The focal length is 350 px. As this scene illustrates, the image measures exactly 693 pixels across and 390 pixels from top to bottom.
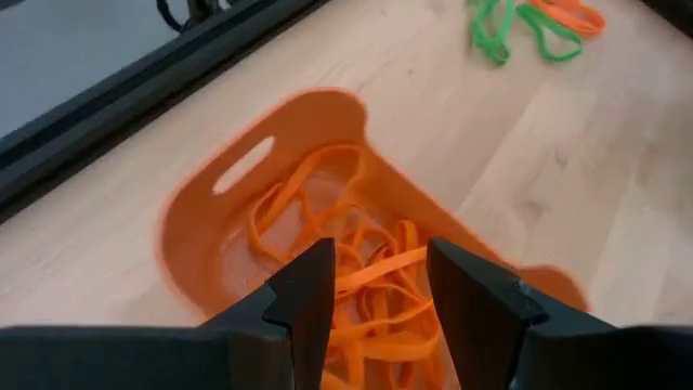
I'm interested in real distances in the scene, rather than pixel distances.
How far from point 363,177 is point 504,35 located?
7.59 inches

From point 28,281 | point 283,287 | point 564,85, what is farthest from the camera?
point 564,85

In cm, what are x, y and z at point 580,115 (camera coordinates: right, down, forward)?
(18.2, -6.5, 27.4)

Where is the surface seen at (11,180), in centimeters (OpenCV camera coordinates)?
(-13.6, -0.7, 14.0)

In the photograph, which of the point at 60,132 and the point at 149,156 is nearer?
the point at 60,132

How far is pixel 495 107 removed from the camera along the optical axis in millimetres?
252

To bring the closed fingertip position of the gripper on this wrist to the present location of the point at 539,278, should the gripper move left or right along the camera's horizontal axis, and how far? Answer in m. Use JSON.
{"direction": "right", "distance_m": 0.072}

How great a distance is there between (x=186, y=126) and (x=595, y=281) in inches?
10.20

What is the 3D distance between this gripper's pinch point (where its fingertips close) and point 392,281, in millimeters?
58

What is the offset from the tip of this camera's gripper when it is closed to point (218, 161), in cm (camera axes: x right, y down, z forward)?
(-5.7, -3.2, 1.5)

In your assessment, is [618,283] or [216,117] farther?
[618,283]

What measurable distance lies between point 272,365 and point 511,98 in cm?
26.8

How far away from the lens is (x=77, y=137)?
15.2cm

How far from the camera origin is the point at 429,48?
257 mm

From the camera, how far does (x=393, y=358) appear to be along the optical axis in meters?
0.142

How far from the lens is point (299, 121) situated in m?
0.150

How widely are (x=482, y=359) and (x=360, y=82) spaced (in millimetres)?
191

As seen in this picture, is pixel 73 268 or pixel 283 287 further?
pixel 73 268

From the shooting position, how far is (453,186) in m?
0.216

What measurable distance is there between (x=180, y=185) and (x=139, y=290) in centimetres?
6.9

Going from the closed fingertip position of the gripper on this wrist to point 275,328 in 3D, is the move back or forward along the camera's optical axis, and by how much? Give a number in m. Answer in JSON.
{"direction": "back", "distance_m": 0.053}

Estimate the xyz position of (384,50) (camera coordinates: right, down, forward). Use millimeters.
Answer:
(25, -103, 245)

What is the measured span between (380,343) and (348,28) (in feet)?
0.671

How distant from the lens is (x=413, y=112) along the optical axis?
0.756 ft

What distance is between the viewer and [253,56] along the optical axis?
213mm

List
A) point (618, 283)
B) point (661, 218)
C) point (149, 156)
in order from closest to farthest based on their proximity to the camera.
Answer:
point (149, 156) → point (618, 283) → point (661, 218)

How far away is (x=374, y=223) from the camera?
183 mm
